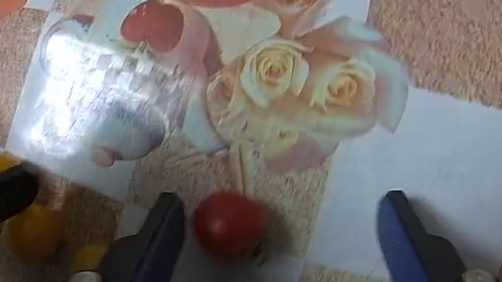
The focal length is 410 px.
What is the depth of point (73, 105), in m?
0.145
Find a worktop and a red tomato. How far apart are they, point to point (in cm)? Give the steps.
Worktop: at (455, 16), depth ~ 13.5 cm
Red tomato: at (228, 226), depth ~ 11.1 cm
Difference across the image ~ 10.2 cm
Depth difference = 13.5 - 11.1 = 2.4 cm
Straight-line distance = sqrt(difference across the image**2 + depth difference**2) = sqrt(10.2**2 + 2.4**2) = 10.5 cm
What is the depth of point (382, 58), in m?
0.135
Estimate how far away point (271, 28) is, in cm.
14.2
